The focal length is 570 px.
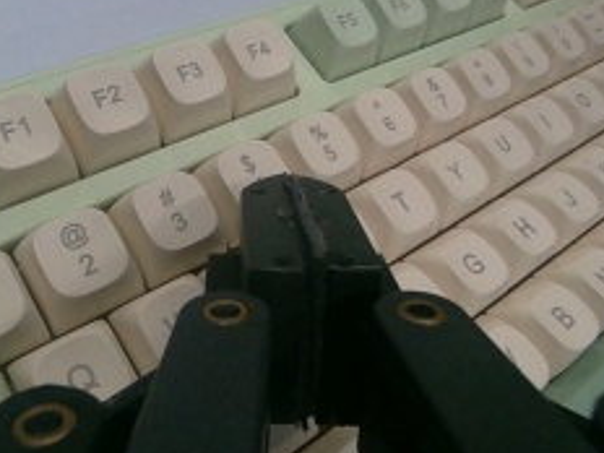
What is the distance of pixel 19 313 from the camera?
0.278 ft

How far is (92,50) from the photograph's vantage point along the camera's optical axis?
163 mm

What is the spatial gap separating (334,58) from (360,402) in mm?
90

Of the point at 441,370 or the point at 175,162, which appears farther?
the point at 175,162

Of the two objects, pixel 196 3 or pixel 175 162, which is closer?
pixel 175 162

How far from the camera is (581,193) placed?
5.81 inches

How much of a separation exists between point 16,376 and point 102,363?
0.044ft

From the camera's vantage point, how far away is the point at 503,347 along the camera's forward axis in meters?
0.115

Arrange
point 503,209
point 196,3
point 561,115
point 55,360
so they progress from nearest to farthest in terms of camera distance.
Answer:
point 55,360 → point 503,209 → point 561,115 → point 196,3

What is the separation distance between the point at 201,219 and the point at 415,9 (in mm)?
90

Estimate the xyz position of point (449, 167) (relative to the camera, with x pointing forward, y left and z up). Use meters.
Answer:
(0.136, -0.033, 0.014)

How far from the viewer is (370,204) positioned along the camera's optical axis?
12.3 cm

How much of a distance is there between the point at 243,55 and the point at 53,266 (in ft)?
0.208

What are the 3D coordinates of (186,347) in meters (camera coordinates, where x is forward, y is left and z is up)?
(0.064, 0.013, -0.014)

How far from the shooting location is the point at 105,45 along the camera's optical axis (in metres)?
0.166

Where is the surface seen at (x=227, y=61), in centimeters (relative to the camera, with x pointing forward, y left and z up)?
(12.5, 1.7, 3.7)

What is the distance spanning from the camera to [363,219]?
0.396 ft

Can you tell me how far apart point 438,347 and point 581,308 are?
2.98 inches

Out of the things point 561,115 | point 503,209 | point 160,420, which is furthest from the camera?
point 561,115

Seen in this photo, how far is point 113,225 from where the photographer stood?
97 mm

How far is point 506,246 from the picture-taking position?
131 millimetres

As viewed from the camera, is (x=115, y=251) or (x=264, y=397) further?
(x=115, y=251)
